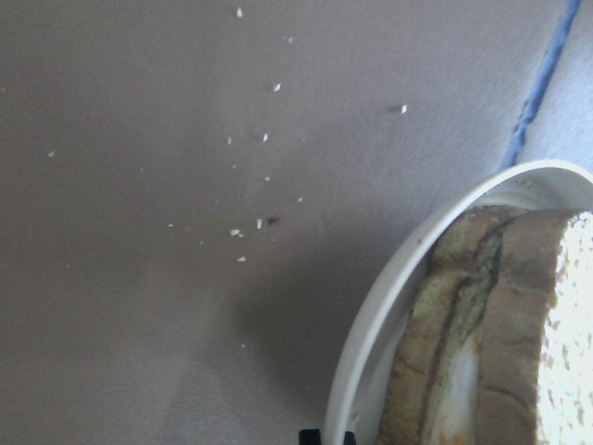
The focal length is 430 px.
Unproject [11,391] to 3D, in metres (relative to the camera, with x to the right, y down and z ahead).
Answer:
(-0.097, 0.057, 0.146)

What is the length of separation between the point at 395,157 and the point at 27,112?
141mm

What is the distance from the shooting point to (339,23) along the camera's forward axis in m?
0.171

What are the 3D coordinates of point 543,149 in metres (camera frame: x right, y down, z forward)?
(0.132, -0.040, 0.230)

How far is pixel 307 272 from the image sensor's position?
0.184 m

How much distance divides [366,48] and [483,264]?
9.8 centimetres

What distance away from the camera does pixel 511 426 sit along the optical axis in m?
0.124

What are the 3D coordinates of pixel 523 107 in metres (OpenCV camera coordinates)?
(0.115, -0.060, 0.218)

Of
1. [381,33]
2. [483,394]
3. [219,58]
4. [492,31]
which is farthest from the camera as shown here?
[492,31]

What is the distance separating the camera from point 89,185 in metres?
0.146

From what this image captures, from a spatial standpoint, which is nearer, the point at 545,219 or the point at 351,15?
the point at 545,219

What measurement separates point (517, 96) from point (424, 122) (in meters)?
0.059

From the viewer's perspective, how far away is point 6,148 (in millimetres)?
134

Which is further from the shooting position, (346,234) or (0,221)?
(346,234)

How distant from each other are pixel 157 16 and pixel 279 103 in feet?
0.169

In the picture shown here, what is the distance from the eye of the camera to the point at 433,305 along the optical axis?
0.155 m

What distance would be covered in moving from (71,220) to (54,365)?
52mm

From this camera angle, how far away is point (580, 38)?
0.742 feet

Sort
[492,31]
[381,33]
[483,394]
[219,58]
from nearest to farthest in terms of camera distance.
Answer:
1. [483,394]
2. [219,58]
3. [381,33]
4. [492,31]

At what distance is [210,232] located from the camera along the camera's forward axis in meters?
0.165

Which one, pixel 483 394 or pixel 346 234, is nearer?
pixel 483 394

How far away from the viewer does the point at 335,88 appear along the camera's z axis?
17.6 cm

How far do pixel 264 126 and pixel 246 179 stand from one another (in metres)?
0.021
